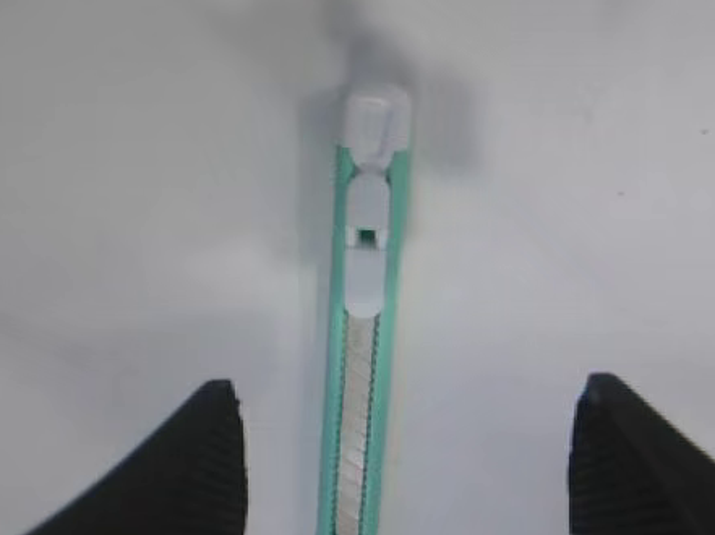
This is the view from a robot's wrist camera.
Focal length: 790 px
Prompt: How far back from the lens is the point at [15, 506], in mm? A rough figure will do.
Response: 212

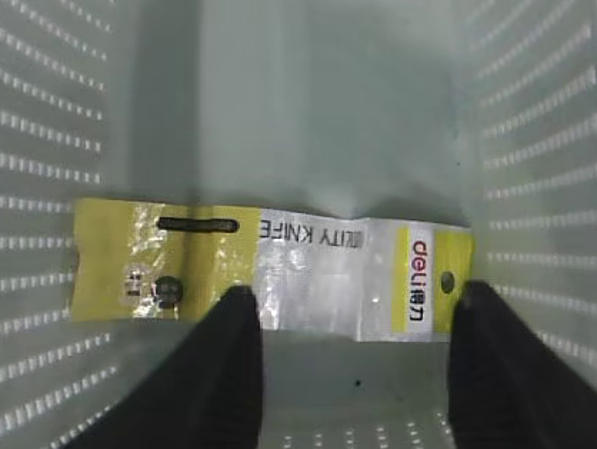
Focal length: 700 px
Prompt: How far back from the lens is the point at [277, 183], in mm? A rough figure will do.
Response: 247

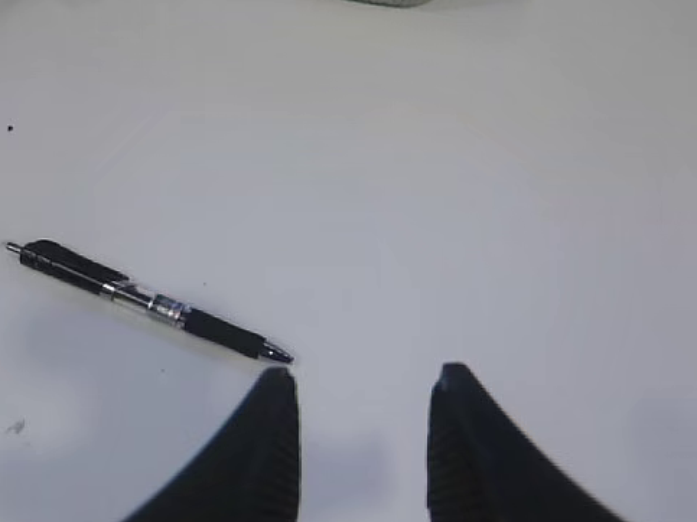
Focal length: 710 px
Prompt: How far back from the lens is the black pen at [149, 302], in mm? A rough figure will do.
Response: 341

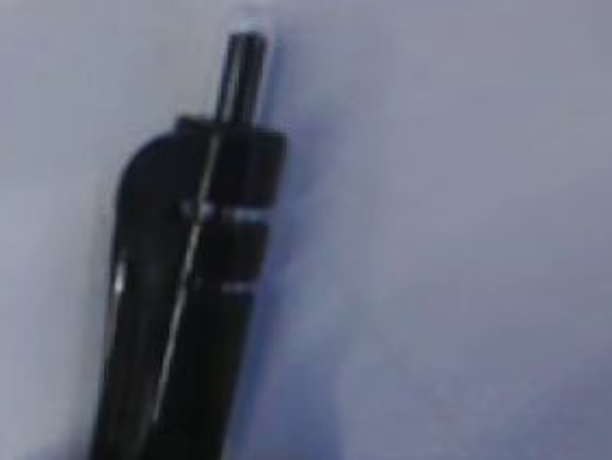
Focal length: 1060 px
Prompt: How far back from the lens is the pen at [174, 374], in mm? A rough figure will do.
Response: 109

